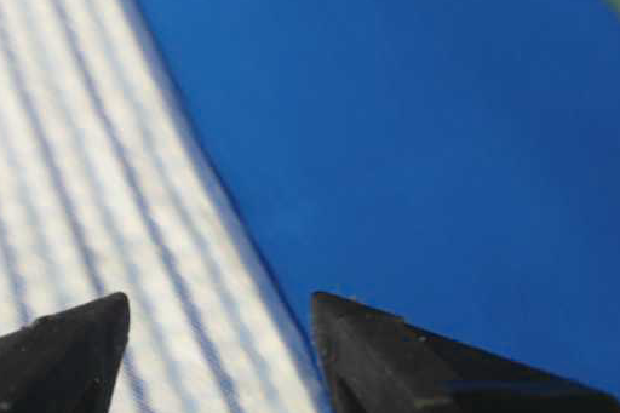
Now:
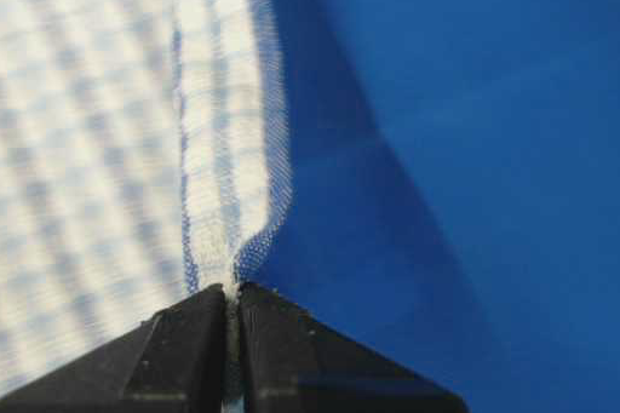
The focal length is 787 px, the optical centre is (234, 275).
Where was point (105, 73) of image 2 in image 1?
[0, 193]
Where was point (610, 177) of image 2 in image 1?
[411, 269]
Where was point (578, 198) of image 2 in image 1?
[386, 286]
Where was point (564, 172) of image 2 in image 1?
[375, 266]
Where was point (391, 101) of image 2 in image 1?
[236, 212]
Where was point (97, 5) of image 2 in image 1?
out of view
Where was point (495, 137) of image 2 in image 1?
[320, 239]
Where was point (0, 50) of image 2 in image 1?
out of view
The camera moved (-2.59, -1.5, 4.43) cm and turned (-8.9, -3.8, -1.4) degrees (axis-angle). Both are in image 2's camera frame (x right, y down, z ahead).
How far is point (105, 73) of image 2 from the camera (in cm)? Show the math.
In image 1: (0, 193)
Lens distortion: small
With the camera's turn undone = (0, 193) rotated by (8.9, 3.8, 1.4) degrees = (54, 64)
Shift in x = 54 - 105 = -51 px
Pixels from centre = 54 - 234 = -180 px
Depth = (focal length · move right - pixels from centre · move ahead) / shift = (787 · (-2.59) - (-180) · 4.43) / (-51) = (-2038.33 - (-797.4)) / (-51) = -1240.93 / (-51) = 24.3 cm
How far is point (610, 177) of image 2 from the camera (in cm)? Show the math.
In image 1: (411, 269)
Lens distortion: small
With the camera's turn undone = (411, 269) rotated by (8.9, 3.8, 1.4) degrees = (471, 150)
Shift in x = 471 - 610 = -139 px
Pixels from centre = 471 - 234 = 237 px
Depth = (focal length · move right - pixels from centre · move ahead) / shift = (787 · (-2.59) - 237 · 4.43) / (-139) = (-2038.33 - 1049.91) / (-139) = -3088.24 / (-139) = 22.2 cm
